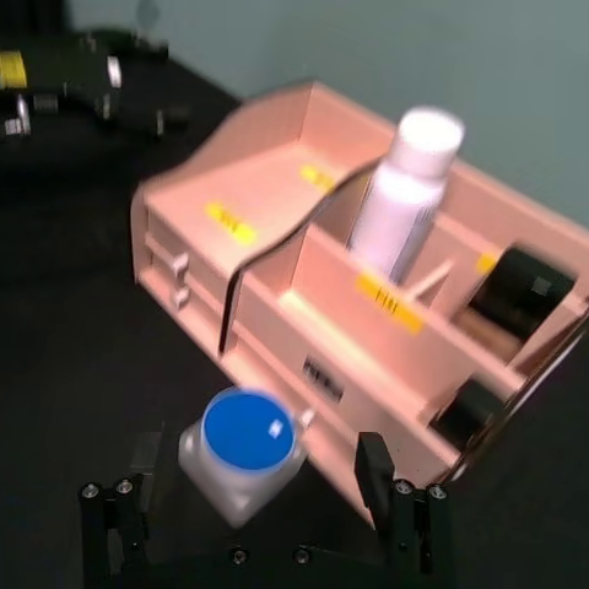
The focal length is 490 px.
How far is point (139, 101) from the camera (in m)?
0.646
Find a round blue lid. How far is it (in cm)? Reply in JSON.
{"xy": [249, 435], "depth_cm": 27.0}
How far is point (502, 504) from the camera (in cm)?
31.6
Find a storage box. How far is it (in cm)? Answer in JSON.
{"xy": [242, 230], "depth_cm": 35.0}
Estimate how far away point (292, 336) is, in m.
0.294
